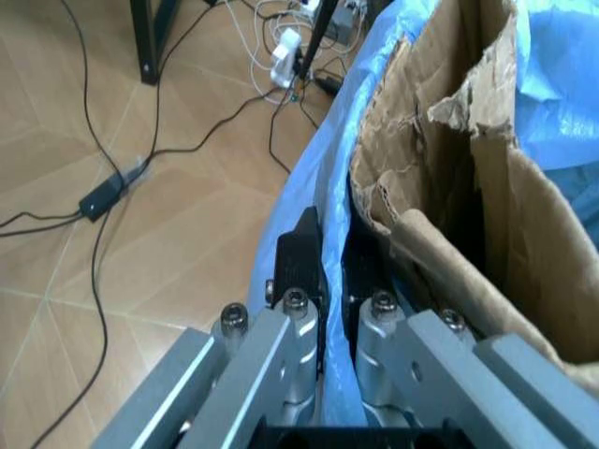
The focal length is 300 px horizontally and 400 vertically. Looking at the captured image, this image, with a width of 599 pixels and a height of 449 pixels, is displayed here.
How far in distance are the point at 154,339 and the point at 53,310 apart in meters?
0.253

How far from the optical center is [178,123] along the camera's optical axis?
3.616 ft

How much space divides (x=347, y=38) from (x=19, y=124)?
138.1cm

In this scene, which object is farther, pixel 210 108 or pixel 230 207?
pixel 210 108

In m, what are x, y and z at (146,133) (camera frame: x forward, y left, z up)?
(1.049, 0.524, 0.248)

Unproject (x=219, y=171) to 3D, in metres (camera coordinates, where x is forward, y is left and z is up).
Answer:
(1.064, 0.273, 0.149)

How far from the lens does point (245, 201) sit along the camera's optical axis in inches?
41.05

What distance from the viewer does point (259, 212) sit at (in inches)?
40.86

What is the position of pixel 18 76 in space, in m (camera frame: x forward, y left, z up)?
(1.008, 0.931, 0.382)

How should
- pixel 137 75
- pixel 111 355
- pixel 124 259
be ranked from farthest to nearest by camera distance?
pixel 137 75 → pixel 124 259 → pixel 111 355

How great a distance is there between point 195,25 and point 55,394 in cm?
115.2

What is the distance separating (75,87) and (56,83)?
5.6 cm

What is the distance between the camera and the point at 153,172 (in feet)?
3.266

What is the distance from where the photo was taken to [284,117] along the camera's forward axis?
124.8 centimetres

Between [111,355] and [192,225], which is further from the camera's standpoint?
[192,225]

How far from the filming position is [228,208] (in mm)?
1015

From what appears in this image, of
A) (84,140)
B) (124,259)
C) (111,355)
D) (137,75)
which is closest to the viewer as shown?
(111,355)

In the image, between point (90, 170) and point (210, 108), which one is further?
point (210, 108)

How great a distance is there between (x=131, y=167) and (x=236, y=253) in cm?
40.5

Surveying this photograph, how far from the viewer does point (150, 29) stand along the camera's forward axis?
1.003 m

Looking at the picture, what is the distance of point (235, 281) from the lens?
0.923 metres

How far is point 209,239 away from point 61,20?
0.908 meters

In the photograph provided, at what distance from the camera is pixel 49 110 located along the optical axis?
0.988m
